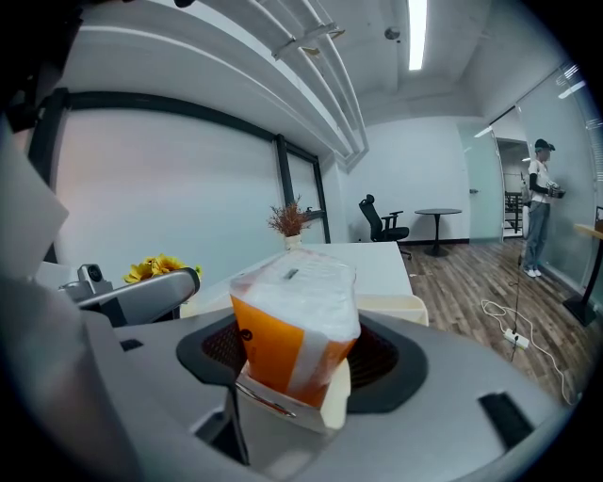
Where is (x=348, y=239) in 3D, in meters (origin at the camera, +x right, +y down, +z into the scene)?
(0.828, 0.001, 2.456)

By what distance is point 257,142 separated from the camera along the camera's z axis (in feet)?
3.84

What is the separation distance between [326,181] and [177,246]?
204.5 centimetres

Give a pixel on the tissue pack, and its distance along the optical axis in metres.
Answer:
(293,330), 0.071 metres

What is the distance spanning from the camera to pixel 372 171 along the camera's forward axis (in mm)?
2625

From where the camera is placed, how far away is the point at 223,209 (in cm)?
91.1

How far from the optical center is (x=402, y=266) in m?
0.40

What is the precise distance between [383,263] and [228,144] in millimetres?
1278

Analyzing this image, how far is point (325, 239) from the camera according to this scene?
2.25 meters

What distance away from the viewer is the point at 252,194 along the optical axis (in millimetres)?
1123

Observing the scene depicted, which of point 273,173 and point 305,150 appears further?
point 305,150

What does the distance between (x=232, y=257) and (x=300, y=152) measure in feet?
4.94

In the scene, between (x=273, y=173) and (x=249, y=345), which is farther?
(x=273, y=173)

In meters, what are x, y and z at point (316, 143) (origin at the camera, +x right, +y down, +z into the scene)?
(0.187, -1.236, 1.620)

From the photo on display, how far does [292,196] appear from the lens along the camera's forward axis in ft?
4.63

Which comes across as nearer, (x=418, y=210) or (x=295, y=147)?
(x=295, y=147)

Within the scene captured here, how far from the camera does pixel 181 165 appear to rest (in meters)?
0.65

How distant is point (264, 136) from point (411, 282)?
7.545 ft
